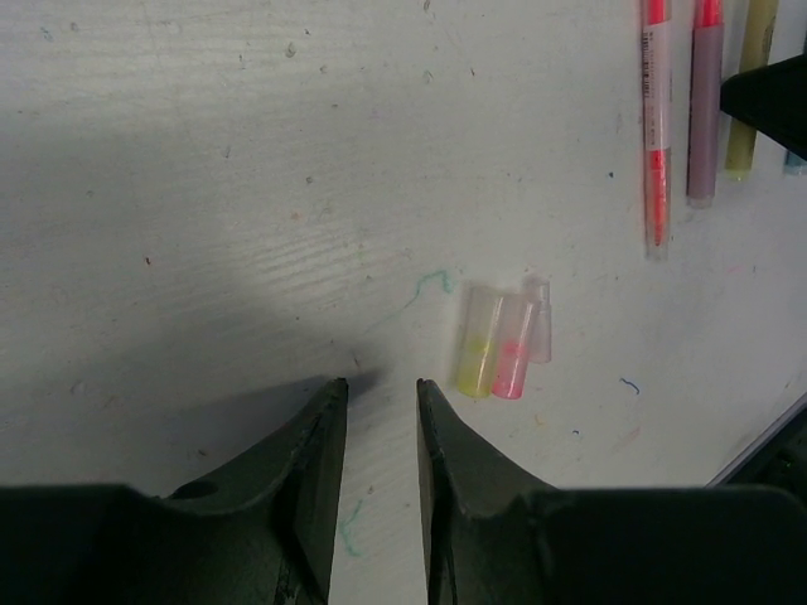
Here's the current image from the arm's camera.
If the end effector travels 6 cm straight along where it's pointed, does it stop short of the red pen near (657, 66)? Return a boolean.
True

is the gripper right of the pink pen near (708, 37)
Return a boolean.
False

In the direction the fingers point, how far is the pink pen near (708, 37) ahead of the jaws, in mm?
142 mm or so.

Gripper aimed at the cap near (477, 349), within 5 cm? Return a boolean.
True

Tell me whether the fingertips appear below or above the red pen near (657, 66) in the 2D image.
In the 2D image, the fingertips are below the red pen near (657, 66).

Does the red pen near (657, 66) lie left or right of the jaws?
Right for the red pen near (657, 66).

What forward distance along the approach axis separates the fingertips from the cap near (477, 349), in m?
About 0.029 m, forward only.

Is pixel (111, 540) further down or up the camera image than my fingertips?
Pixel (111, 540) is further down in the camera image.

